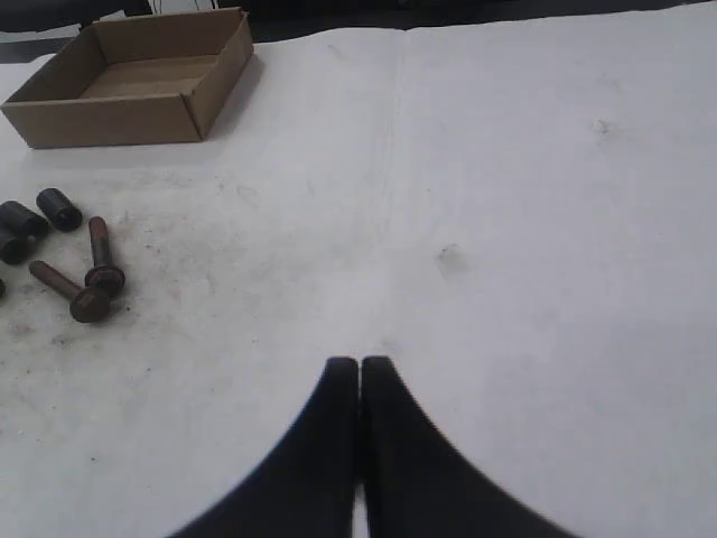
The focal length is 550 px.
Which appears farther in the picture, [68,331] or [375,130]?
[375,130]

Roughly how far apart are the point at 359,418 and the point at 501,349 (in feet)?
0.551

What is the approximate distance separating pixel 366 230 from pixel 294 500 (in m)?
0.255

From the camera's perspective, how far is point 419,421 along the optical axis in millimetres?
89

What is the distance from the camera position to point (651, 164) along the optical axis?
0.328m

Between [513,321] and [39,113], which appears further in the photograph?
[39,113]

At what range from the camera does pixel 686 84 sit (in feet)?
1.257

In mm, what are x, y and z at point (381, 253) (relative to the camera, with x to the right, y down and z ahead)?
(12, 6, 304)

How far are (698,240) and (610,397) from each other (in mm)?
109

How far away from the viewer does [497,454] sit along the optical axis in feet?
0.711

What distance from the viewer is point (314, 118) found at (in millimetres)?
416

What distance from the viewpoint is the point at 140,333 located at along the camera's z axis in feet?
0.932

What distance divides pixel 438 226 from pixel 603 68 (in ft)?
0.678

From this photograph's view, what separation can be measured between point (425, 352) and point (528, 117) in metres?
0.205

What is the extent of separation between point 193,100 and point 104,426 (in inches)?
9.44

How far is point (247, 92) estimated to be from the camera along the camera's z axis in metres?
0.456

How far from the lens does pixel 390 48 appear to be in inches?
19.02

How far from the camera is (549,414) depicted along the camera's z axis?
226mm

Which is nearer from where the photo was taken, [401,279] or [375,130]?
[401,279]

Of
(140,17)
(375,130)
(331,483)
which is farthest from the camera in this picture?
(140,17)

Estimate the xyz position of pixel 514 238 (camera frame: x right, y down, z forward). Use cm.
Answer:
(8.5, -0.2, 30.0)

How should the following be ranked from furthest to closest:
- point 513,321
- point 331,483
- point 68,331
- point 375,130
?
point 375,130, point 68,331, point 513,321, point 331,483

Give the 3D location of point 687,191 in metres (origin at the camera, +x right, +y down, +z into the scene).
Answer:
(0.182, -0.029, 0.308)
